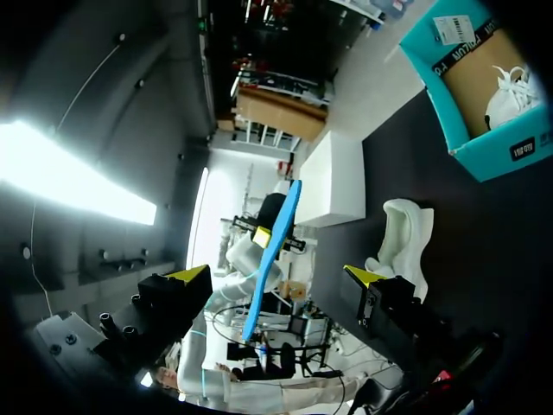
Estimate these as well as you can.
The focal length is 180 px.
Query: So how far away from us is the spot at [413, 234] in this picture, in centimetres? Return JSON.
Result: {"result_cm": 28.2}
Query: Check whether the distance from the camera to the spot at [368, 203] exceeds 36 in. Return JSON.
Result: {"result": false}
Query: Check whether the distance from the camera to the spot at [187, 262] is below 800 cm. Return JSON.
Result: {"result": true}
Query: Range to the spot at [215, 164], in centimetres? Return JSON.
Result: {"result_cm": 499.1}
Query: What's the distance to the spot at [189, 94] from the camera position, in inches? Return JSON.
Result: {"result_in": 126.9}
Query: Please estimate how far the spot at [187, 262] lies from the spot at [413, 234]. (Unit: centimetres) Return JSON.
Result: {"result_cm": 521.1}
